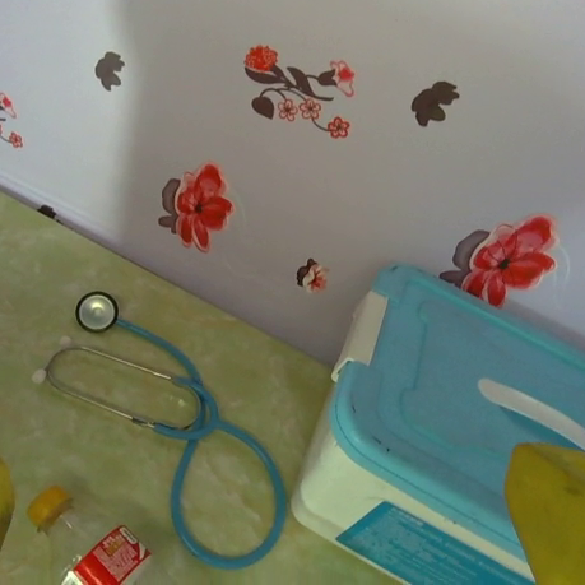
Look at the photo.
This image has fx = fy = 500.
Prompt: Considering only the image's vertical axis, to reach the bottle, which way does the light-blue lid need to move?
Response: down

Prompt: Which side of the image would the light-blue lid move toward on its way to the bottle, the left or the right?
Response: left

